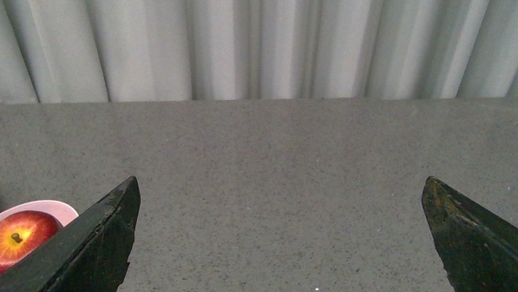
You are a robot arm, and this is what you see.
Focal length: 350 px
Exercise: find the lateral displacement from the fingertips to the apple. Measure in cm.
22.0 cm to the left
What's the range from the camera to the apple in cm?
32.4 cm
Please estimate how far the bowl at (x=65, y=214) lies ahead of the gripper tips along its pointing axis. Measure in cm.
21.5 cm
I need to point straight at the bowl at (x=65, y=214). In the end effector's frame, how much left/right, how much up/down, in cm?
22.5 cm to the left, then 24.6 cm down
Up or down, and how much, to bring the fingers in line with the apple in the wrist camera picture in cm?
19.4 cm down
